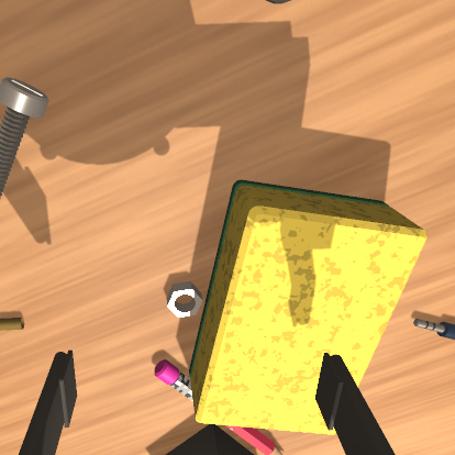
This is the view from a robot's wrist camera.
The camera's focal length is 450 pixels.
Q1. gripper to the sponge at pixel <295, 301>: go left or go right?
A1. right

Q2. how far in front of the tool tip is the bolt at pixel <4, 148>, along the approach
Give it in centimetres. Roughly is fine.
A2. 4 cm

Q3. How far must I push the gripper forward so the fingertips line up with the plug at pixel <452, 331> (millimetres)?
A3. 50 mm

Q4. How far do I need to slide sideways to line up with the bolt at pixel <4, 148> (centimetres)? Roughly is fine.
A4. left by 6 cm

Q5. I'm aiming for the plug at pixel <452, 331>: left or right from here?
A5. right

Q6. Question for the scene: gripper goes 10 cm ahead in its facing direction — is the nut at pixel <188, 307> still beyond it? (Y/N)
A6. N

